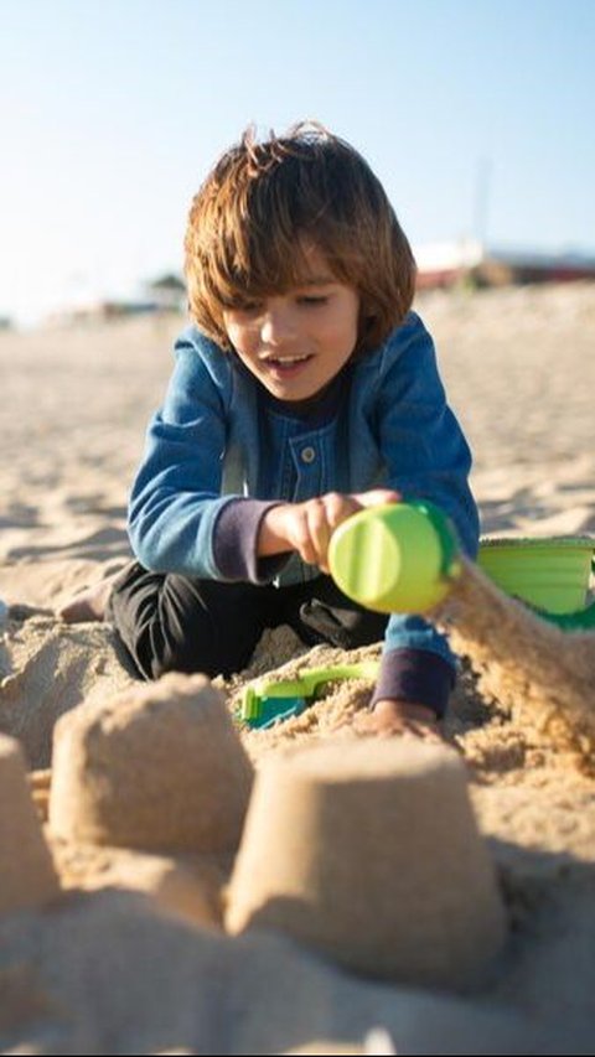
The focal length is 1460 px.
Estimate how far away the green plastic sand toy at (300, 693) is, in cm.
237.3
